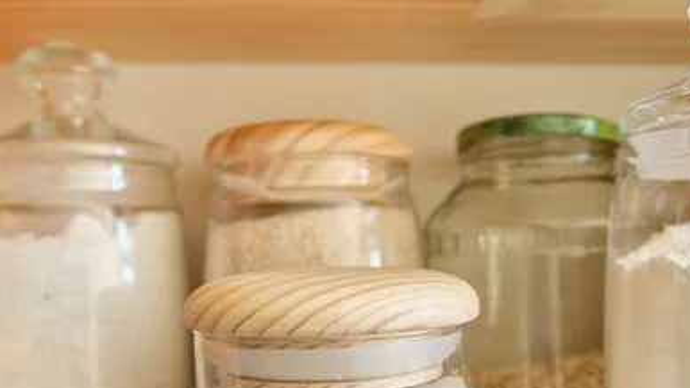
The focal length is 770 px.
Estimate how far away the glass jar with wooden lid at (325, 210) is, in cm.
50.9
